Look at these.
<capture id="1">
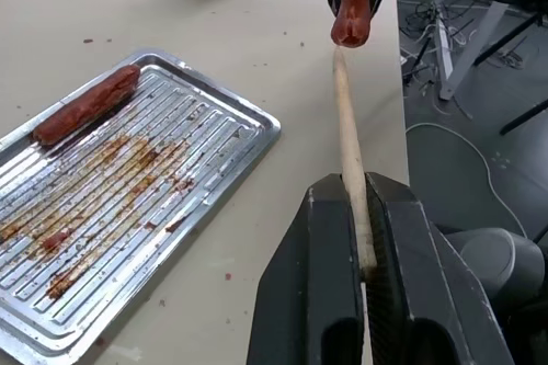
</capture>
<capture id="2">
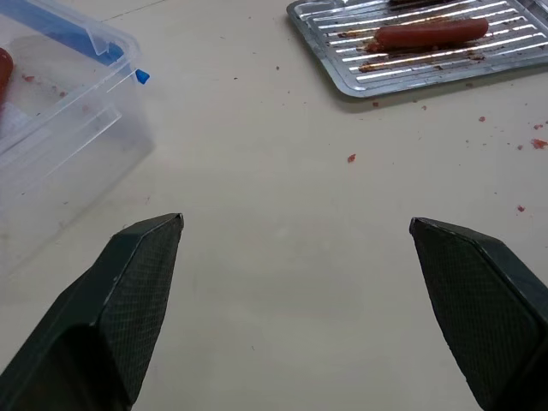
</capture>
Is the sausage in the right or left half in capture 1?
Left
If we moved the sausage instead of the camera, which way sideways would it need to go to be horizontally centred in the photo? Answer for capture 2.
Left
